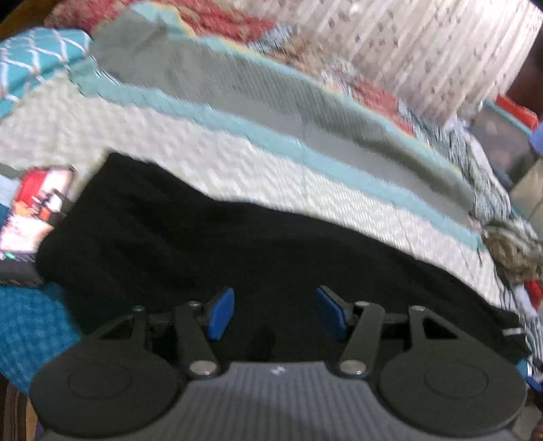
Operator: whats closer to the camera the point at x=182, y=321 or the point at x=470, y=143
Reply in plain English.
Robot: The nearer one is the point at x=182, y=321.
Operator: Let me know how far beyond the point at x=417, y=349 the point at x=345, y=148 sits along the viewing direction. Reply in plain English.
Robot: Estimated 531 mm.
Operator: How far does the camera sit from the point at x=364, y=94? Reply in plain English.
Robot: Approximately 893 mm.
Operator: Please report the distance between the lens and the point at x=391, y=149. Reply in plain English.
Robot: Around 635 mm.
Operator: Next, the distance between the point at x=361, y=178 and the point at x=364, y=94. Reply in plain English.
Robot: 614 mm
Operator: What is the direct line distance between the point at x=391, y=149 and the point at x=182, y=321? Reply in plain English.
Robot: My estimate is 707 mm.
